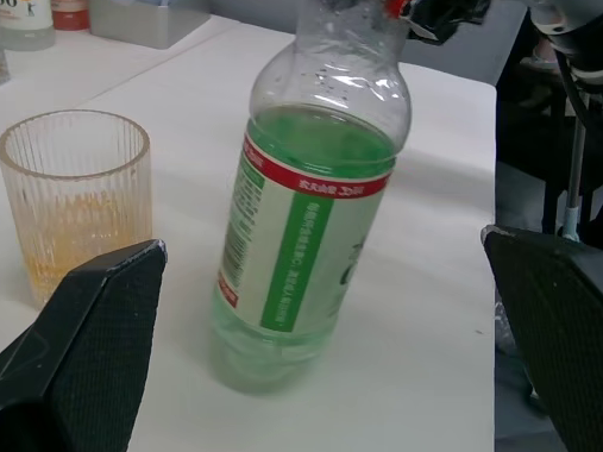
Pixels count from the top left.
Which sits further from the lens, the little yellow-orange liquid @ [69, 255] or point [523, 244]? The little yellow-orange liquid @ [69, 255]
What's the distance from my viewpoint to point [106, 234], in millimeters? 229mm
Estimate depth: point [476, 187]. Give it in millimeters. 429mm
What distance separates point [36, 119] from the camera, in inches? 9.0in
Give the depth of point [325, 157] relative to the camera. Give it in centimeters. 17.1cm
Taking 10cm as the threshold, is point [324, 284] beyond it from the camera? Yes
